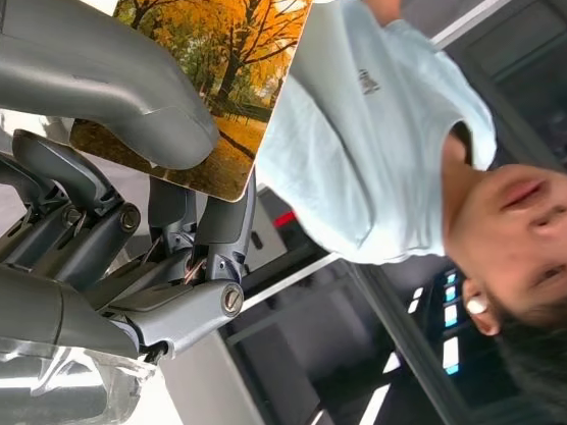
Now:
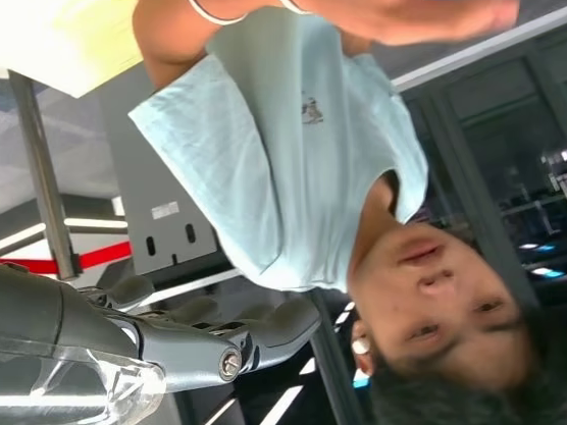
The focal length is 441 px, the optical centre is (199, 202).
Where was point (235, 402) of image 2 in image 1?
[324, 413]
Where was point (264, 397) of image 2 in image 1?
[353, 404]
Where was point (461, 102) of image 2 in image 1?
[487, 59]
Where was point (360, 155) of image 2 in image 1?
[424, 114]
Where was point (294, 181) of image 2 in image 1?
[369, 151]
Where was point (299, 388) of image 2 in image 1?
[386, 387]
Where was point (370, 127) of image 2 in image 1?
[426, 86]
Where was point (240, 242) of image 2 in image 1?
[329, 221]
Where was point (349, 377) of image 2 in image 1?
[439, 364]
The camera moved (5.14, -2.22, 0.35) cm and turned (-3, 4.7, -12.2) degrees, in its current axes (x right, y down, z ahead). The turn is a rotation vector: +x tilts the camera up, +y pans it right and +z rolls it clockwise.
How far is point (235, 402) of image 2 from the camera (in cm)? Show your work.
Match in image 1: (324, 413)
Lens distortion: small
With the camera's turn undone = (324, 413) rotated by (3, -4.7, 12.2) degrees = (241, 399)
Shift in x = 241 - 235 = 6 px, too small to triangulate
Estimated depth ≈ 374.1 cm
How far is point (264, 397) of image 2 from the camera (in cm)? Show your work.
Match in image 1: (353, 404)
Lens distortion: small
With the camera's turn undone = (353, 404) rotated by (3, -4.7, 12.2) degrees = (269, 396)
Shift in x = 269 - 264 = 5 px, too small to triangulate
Estimated depth ≈ 366.7 cm
